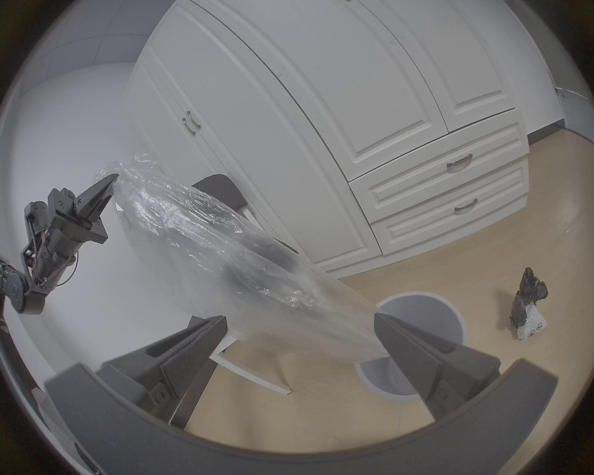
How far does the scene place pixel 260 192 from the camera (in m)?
0.66

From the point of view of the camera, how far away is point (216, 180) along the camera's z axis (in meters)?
0.61

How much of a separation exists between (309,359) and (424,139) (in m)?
0.89

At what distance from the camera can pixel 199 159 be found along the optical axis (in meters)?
0.64

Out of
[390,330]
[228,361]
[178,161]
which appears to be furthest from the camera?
[178,161]

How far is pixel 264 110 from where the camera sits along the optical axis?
46.5 cm

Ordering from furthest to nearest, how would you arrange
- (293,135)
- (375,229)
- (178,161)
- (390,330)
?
1. (178,161)
2. (375,229)
3. (293,135)
4. (390,330)

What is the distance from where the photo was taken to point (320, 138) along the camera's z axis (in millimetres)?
482

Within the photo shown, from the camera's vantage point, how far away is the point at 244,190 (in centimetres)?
67.4

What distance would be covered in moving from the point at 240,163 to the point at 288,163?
209 millimetres

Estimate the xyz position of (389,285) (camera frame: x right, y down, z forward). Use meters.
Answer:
(0.392, 0.202, 0.613)

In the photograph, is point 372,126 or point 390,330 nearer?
point 390,330

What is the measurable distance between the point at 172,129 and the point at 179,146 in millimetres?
101

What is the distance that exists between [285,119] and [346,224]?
456 mm

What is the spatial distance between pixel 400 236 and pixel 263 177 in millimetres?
612

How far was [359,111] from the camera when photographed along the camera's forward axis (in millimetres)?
397

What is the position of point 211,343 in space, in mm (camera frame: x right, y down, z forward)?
(-46, 56, 70)

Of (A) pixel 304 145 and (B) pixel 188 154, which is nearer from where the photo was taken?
(A) pixel 304 145

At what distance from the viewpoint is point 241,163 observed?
23.81 inches

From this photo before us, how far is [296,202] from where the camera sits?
25.32 inches

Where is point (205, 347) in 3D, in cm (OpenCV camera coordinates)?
(-4.6, 5.5, 6.3)

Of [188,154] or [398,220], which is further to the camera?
[188,154]

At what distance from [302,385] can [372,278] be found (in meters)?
0.55
